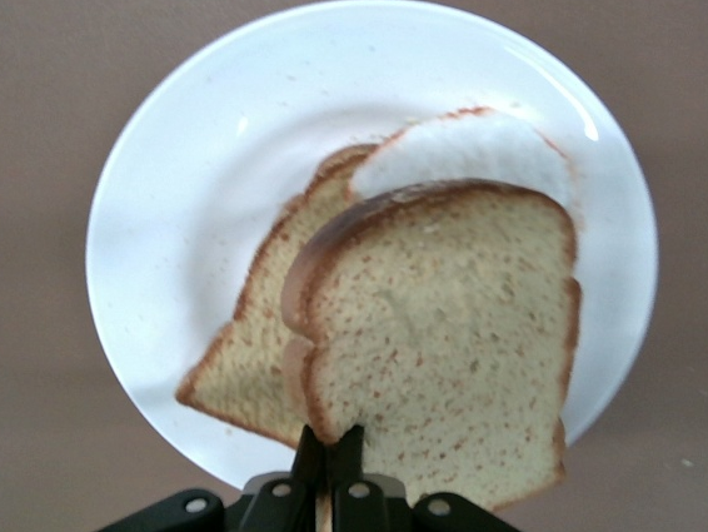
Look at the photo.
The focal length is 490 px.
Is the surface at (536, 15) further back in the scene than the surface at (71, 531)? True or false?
False
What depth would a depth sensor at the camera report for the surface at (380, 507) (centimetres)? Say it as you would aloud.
Eleven centimetres
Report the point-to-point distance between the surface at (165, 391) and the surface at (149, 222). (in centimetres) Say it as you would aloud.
Eight centimetres
